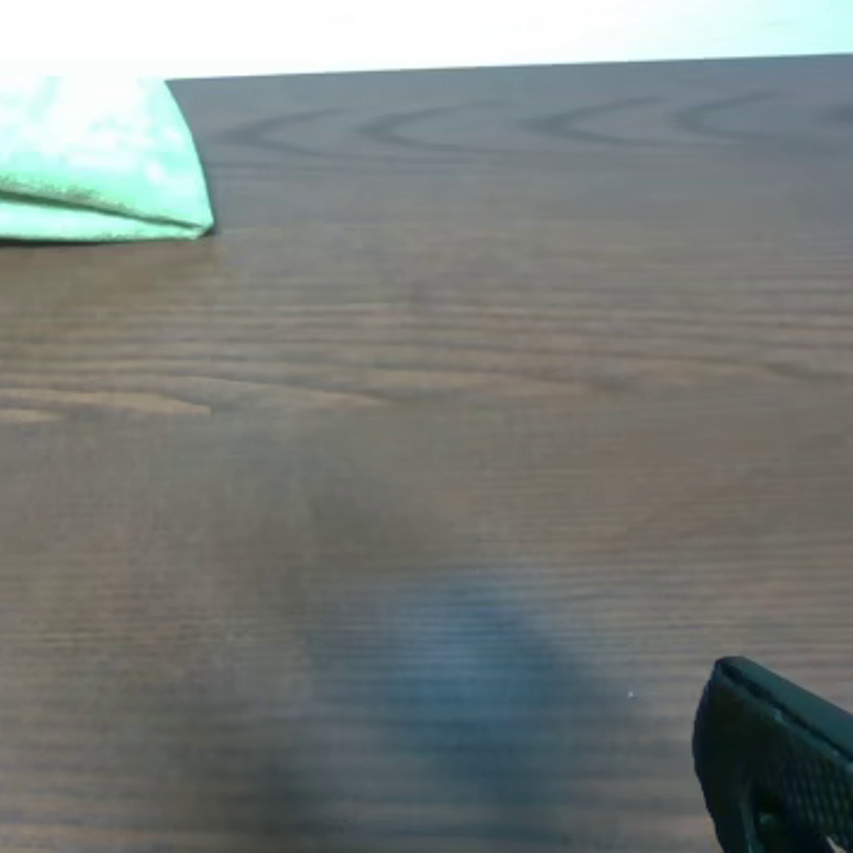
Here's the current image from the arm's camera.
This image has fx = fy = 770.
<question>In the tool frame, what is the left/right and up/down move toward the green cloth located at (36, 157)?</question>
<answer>The move is 6 inches to the left and 1 inch up.</answer>
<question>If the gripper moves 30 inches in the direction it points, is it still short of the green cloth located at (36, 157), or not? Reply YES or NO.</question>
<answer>NO</answer>
